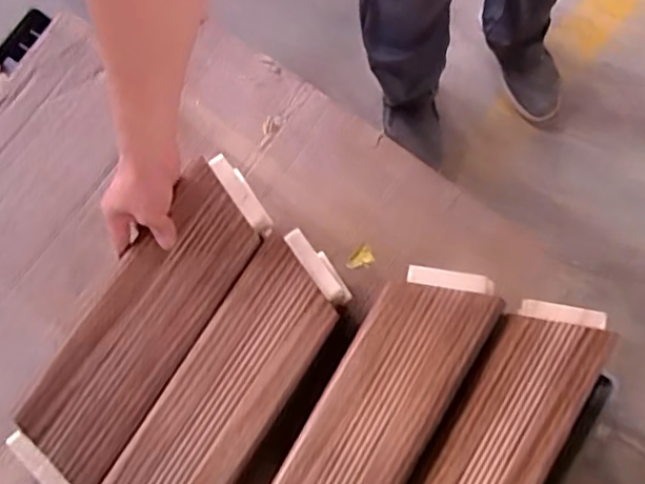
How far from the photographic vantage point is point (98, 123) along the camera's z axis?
111.0 centimetres

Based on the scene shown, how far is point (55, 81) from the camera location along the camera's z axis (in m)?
1.118

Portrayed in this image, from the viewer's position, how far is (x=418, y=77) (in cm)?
110.1

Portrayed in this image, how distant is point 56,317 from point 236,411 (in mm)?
534

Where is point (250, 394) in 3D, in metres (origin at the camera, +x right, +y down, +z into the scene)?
(-0.077, 0.165, 0.674)

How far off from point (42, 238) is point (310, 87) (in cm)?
54.7

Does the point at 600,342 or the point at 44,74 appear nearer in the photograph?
the point at 600,342

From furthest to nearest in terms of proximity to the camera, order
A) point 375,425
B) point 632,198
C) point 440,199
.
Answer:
1. point 632,198
2. point 440,199
3. point 375,425

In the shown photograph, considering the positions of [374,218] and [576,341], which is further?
[374,218]

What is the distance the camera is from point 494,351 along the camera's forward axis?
26.81 inches

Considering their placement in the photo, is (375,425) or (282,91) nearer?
(375,425)

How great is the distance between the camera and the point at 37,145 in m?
1.116

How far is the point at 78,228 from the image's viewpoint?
1097 mm

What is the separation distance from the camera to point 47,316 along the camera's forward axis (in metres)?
1.083

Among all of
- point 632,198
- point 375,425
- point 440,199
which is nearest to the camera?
point 375,425

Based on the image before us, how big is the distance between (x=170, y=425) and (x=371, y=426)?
218mm

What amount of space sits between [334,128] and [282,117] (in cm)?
9.3

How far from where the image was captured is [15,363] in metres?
1.066

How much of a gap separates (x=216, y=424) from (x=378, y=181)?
525mm

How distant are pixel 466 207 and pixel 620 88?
1.657 feet

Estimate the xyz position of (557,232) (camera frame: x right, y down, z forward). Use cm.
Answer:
(46.7, -2.1, 119.3)

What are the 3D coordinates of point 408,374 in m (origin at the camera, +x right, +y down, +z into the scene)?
(0.094, 0.142, 0.663)

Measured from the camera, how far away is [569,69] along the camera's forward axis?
1.225 m
